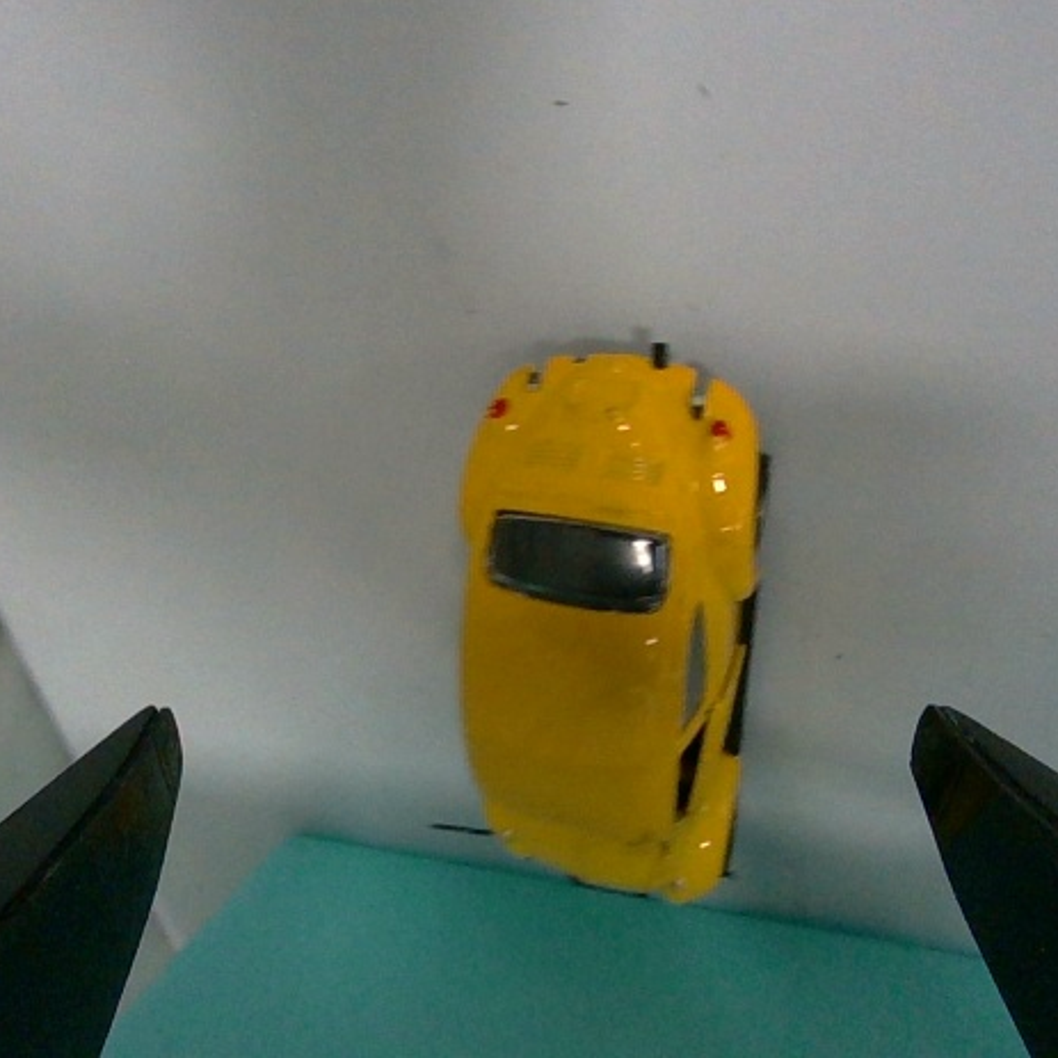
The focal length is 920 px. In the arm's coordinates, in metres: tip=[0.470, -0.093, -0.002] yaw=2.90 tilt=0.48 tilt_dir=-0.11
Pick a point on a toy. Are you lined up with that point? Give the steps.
Toy: at (611, 624)
Spot straight below the gripper: (613, 576)
Gap right in the picture ~ 0.002 m
Gap up in the picture ~ -0.007 m
Picture right, in the arm's axes = (cos(yaw), sin(yaw)) = (cos(2.90), sin(2.90)) = (-0.971, 0.239)
Picture up, in the arm's axes = (-sin(yaw), cos(yaw)) = (-0.239, -0.971)
Move = gap right * picture right + gap up * picture up = 0.002 * (-0.971, 0.239) + (-0.007) * (-0.239, -0.971) = (0.000, 0.007) m
Goal = tip + move = (0.470, -0.093) + (0.000, 0.007) = (0.470, -0.086) m
Length of the move = sqrt(0.000**2 + 0.007**2) = 0.007 m
Lined up (within 0.02 m)? 0.007 < 0.02, so yes
